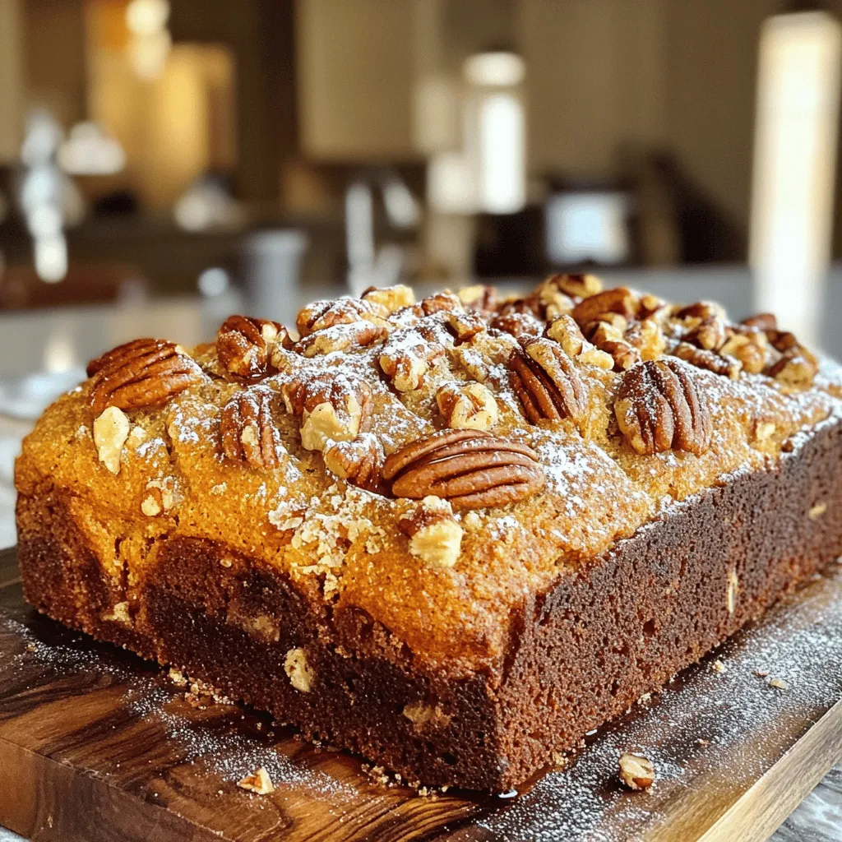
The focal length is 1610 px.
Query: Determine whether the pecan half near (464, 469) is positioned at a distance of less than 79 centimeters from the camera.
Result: Yes
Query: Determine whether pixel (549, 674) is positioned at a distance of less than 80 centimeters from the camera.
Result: Yes
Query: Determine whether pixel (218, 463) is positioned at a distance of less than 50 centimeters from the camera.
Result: Yes
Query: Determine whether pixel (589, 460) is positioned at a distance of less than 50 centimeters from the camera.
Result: Yes
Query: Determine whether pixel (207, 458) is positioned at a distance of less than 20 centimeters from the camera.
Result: No
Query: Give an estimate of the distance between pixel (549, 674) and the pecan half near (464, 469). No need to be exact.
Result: Roughly 4 centimeters.
